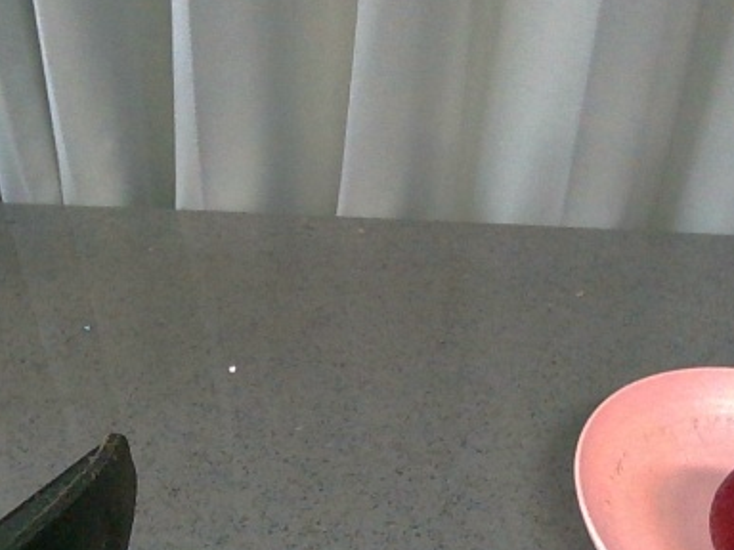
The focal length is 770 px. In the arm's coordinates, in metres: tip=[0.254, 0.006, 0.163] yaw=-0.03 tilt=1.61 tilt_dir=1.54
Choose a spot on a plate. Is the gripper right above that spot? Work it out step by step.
Plate: pixel (660, 444)
Spot straight below the gripper: below the picture
Gap right in the picture: about 0.176 m
Gap up in the picture: about 0.284 m
Picture right, in the arm's axes = (cos(yaw), sin(yaw)) = (cos(-0.03), sin(-0.03)) = (1.000, -0.030)
Picture up, in the arm's axes = (-sin(yaw), cos(yaw)) = (0.030, 1.000)
Move = gap right * picture right + gap up * picture up = 0.176 * (1.000, -0.030) + 0.284 * (0.030, 1.000) = (0.185, 0.279) m
New position = tip + move = (0.254, 0.006) + (0.185, 0.279) = (0.439, 0.285) m
Length of the move = sqrt(0.185^2 + 0.279^2) = 0.335 m
Lined up (within 0.02 m)? 0.335 >= 0.02, so no
